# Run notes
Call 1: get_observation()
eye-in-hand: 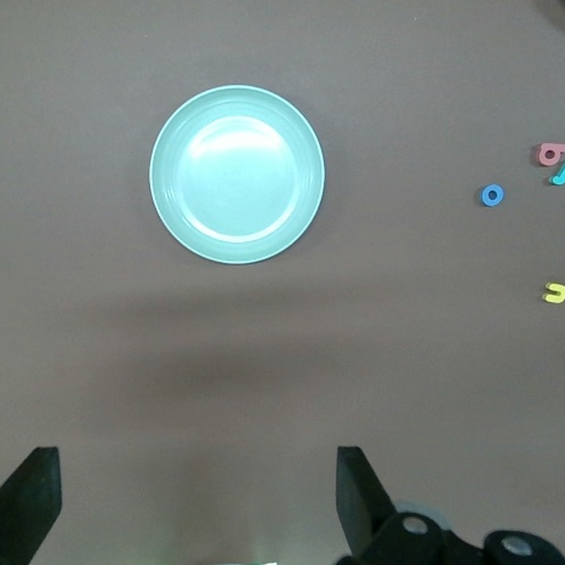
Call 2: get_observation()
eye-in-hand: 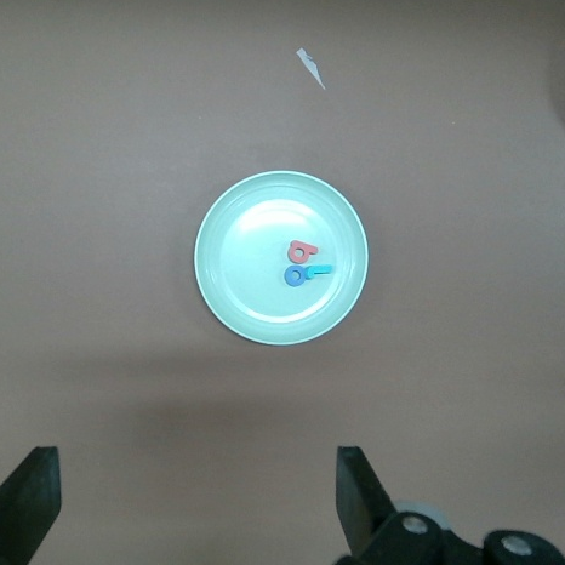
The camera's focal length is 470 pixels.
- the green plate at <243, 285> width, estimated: 8 in.
